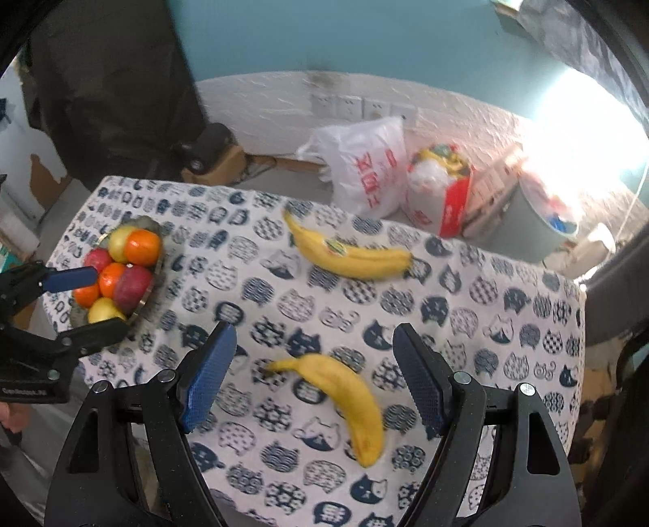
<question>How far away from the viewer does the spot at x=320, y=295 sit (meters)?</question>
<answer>0.305</answer>
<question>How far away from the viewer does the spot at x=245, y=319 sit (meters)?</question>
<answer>0.289</answer>
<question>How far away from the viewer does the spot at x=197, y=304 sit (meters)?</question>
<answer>0.289</answer>
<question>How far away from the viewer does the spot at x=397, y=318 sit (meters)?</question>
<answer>0.283</answer>
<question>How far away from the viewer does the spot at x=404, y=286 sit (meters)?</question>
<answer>0.294</answer>
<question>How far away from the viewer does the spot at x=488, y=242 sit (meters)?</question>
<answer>0.711</answer>
